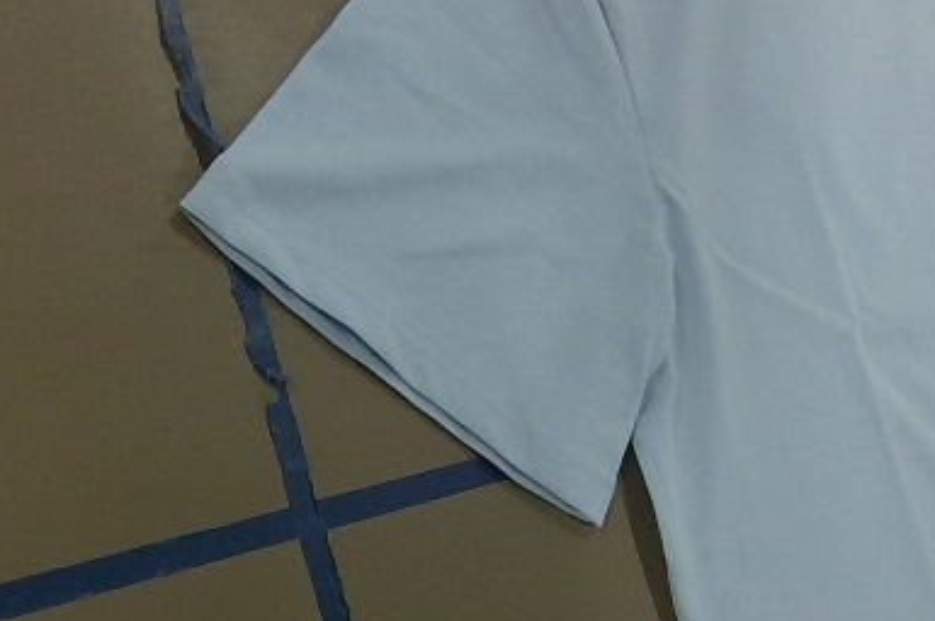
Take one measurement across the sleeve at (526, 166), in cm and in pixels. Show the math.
Physical span ≈ 16.1 cm
Edges: (338, 15), (671, 283)
Span in the image = √((671 - 338)² + (283 - 15)²) = 427 px
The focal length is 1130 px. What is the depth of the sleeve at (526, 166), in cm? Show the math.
Depth = focal length · physical span / span in the image = 1130 · 16.1 / 427 = 42.6 cm
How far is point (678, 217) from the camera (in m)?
0.451
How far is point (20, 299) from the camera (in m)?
0.327
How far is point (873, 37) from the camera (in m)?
0.533
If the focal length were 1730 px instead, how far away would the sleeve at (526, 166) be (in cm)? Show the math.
Depth = focal length · physical span / span in the image = 1730 · 16.1 / 427 = 65.2 cm
